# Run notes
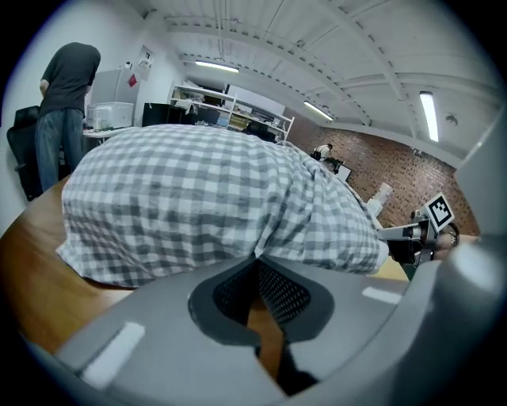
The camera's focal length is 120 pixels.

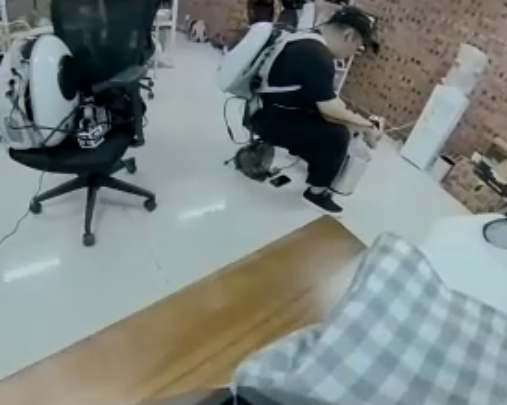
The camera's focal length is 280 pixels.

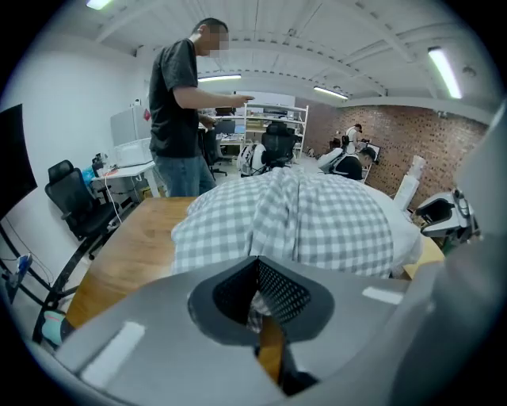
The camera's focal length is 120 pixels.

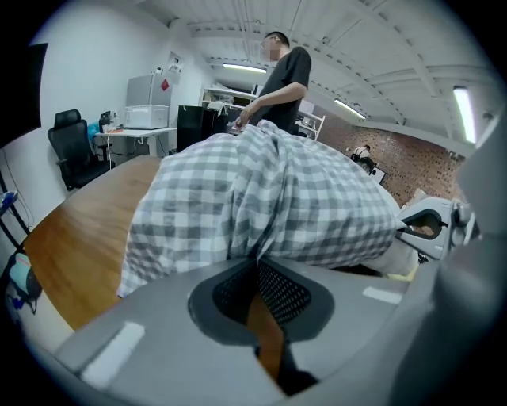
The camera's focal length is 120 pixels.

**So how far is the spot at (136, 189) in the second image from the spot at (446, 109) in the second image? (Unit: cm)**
276 centimetres

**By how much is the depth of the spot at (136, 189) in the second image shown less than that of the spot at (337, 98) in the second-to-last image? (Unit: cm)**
179 centimetres

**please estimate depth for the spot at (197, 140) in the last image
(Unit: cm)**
130 centimetres

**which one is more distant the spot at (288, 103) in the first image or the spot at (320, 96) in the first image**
the spot at (288, 103) in the first image

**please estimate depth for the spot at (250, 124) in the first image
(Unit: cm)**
155 centimetres

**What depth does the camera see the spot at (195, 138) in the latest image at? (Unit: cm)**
128 centimetres

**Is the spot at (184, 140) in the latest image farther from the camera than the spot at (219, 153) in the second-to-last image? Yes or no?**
no

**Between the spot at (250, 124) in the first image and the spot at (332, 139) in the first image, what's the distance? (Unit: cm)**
384 centimetres

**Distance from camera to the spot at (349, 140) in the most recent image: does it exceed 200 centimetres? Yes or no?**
yes

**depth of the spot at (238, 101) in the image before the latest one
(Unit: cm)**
57 centimetres

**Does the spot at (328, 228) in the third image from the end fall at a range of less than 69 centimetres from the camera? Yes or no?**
yes

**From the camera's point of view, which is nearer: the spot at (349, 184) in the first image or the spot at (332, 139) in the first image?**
the spot at (349, 184) in the first image

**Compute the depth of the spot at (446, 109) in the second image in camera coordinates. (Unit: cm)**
241 centimetres

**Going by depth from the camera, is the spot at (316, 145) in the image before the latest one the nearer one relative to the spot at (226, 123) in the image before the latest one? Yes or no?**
no

